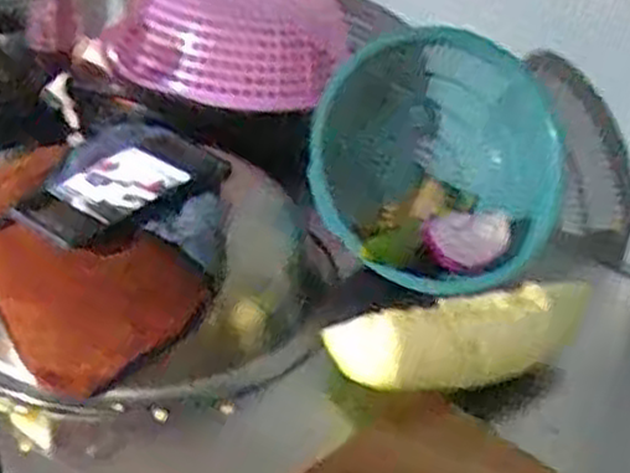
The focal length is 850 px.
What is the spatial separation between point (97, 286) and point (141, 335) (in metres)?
0.054

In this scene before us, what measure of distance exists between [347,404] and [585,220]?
48.4cm

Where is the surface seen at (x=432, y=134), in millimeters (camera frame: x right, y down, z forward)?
(136, -118, 981)

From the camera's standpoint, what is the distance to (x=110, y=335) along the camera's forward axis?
70.3 cm

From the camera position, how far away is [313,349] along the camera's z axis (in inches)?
28.97

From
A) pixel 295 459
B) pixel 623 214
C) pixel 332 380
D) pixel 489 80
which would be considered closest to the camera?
pixel 295 459

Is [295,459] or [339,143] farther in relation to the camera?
[339,143]

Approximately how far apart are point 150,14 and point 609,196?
57.1 centimetres

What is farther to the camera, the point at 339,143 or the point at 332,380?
the point at 339,143

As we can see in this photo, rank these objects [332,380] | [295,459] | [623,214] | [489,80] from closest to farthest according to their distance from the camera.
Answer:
[295,459]
[332,380]
[489,80]
[623,214]

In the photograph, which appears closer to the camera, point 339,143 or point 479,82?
point 479,82

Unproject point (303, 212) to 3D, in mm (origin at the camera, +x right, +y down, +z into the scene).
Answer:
(-11, -23, 834)

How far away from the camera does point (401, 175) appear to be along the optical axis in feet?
3.425

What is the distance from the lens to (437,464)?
2.062ft

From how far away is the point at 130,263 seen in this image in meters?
0.701

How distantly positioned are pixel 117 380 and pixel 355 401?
194mm

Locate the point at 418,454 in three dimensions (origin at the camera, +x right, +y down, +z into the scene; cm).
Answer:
(7.8, 16.4, 63.9)

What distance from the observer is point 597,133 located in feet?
3.092

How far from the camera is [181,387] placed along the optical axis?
0.696 meters

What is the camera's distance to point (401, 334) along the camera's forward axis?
695 mm

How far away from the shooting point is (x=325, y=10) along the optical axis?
1.040 metres

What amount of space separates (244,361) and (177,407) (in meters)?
0.073

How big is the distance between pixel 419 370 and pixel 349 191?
441 millimetres
